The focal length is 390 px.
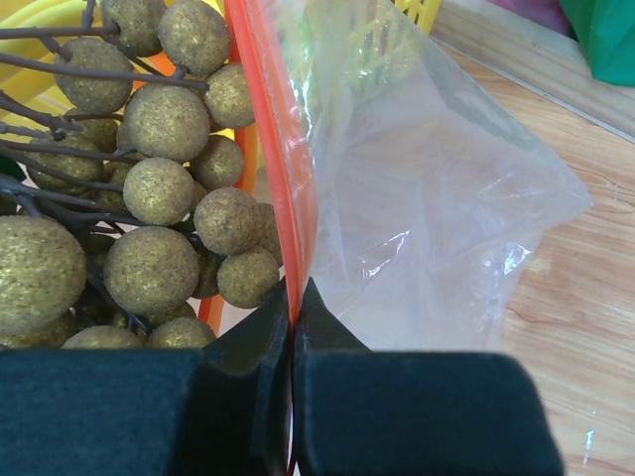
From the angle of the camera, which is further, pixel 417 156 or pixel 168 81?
pixel 417 156

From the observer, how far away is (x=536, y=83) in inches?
13.38

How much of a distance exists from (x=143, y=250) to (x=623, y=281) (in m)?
0.351

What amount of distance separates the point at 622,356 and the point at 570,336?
0.123 feet

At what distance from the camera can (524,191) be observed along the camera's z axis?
322 millimetres

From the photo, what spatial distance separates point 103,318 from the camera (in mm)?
124

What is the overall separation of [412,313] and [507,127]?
180 mm

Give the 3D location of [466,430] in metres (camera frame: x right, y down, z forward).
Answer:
(0.012, 0.015, 0.029)

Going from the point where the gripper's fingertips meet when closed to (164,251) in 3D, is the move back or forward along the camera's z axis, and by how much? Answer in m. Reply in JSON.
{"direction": "back", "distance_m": 0.033}

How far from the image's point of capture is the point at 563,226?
1.044 feet

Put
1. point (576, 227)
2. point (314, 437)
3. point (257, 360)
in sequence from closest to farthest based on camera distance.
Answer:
point (314, 437)
point (257, 360)
point (576, 227)

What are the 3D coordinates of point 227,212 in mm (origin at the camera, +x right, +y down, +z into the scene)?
(-28, -7, 123)

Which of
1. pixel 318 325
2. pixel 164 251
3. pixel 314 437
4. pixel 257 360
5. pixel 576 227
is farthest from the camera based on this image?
pixel 576 227

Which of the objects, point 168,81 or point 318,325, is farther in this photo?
point 168,81

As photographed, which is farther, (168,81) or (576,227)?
(576,227)

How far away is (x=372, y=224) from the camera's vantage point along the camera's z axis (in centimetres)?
32.4

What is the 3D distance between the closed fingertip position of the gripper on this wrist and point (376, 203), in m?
0.193

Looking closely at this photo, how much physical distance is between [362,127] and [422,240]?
0.364 feet

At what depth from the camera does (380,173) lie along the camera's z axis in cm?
33.2

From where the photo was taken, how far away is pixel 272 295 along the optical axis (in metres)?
0.120

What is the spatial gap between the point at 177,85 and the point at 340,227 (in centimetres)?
21.7

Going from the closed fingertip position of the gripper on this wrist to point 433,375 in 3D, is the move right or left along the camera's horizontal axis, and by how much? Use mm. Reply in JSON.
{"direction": "right", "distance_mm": 16}

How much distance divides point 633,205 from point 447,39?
217 millimetres

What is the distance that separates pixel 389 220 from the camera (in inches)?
12.72

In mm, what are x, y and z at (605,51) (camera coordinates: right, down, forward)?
(192, -122, 252)

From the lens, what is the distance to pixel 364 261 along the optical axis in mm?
320

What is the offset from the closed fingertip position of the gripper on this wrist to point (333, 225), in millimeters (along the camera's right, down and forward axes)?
(23, -28, 179)
